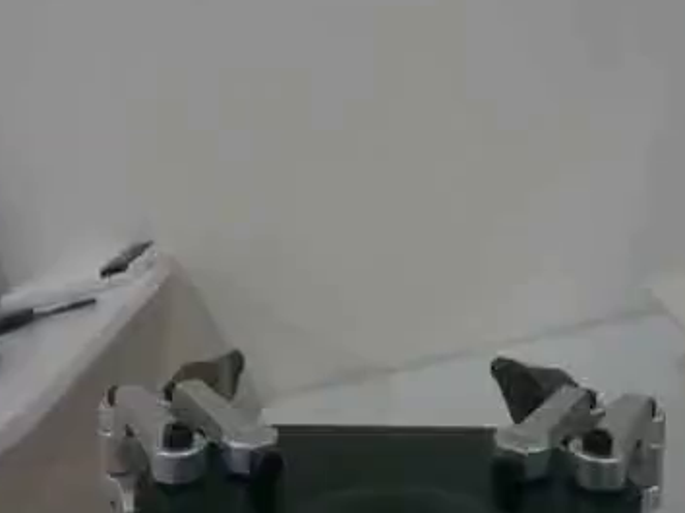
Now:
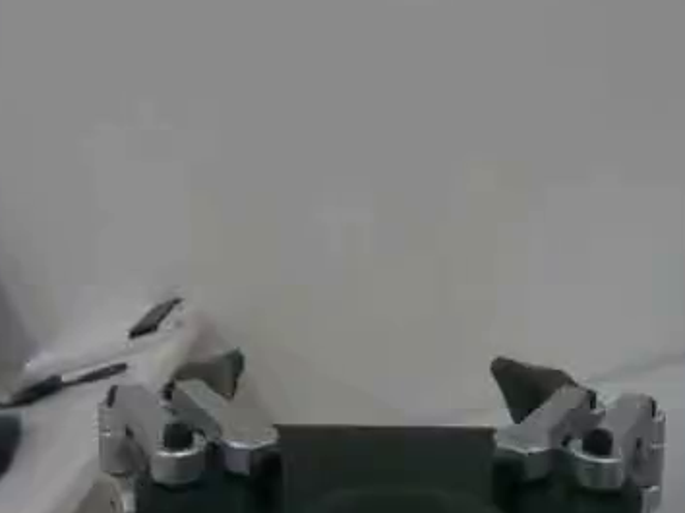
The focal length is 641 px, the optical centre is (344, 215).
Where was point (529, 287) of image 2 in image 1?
[483, 245]
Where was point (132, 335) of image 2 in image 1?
[103, 274]
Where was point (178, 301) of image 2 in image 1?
[150, 244]
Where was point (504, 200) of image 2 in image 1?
[463, 161]
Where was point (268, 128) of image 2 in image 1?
[241, 82]
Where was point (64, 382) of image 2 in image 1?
[36, 313]
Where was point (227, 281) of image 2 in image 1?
[197, 228]
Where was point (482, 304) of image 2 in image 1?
[438, 260]
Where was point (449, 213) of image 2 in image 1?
[411, 172]
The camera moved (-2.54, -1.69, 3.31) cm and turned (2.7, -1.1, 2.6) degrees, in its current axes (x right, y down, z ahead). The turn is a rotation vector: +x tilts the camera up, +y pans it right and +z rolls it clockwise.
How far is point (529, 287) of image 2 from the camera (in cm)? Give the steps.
Same point in image 1: (483, 245)
Lens distortion: small
Corrected for the turn = (483, 245) rotated by (-2.7, 1.1, -2.6) degrees = (498, 269)
Disparity in x = 498 - 529 = -31 px
Pixels from centre = 498 - 344 = 154 px
Depth = (focal length * move right - pixels from centre * move ahead) / disparity = (641 * (-2.54) - 154 * 3.31) / (-31) = (-1628.14 - 509.74) / (-31) = -2137.88 / (-31) = 69.0 cm
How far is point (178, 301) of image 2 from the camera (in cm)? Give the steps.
Same point in image 1: (150, 244)
Lens distortion: small
Corrected for the turn = (150, 244) rotated by (-2.7, 1.1, -2.6) degrees = (165, 283)
Disparity in y = 283 - 301 = -18 px
Pixels from centre = 283 - 215 = 68 px
Depth = (focal length * move down - pixels from centre * move ahead) / disparity = (641 * (-1.69) - 68 * 3.31) / (-18) = (-1083.29 - 225.08) / (-18) = -1308.37 / (-18) = 72.7 cm
